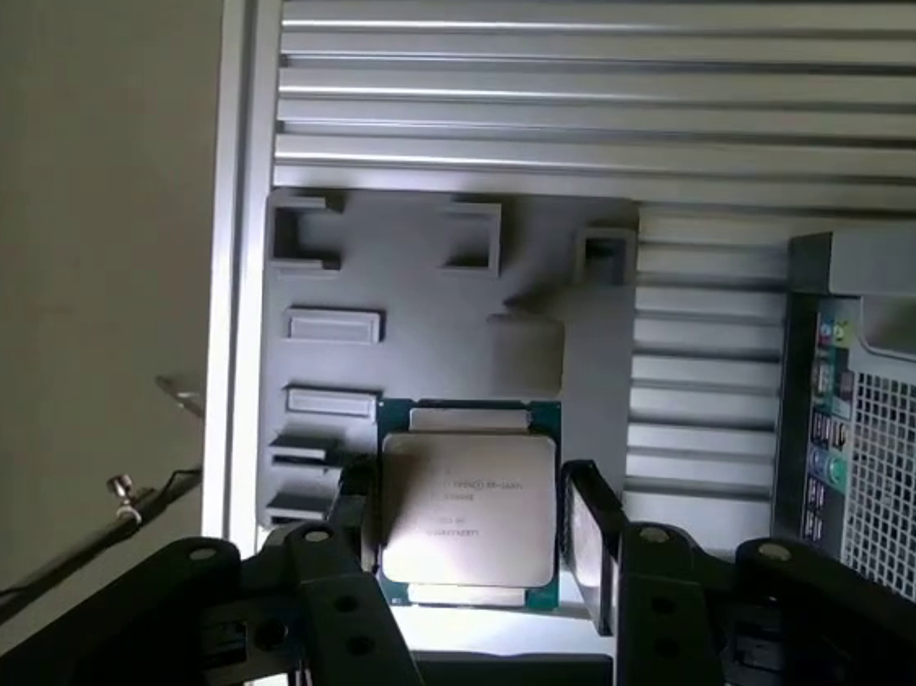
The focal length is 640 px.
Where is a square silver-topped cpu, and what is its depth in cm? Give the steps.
Location: (467, 498)
Endpoints: (468, 434), (468, 584)
Size in the image = 584 - 434 = 150 px
True size ≈ 3.2 cm
Depth = focal length × true size / size in the image = 640 × 3.2 / 150 = 13.7 cm
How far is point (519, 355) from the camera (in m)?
0.228
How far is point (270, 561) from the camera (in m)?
0.105
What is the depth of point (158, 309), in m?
1.210
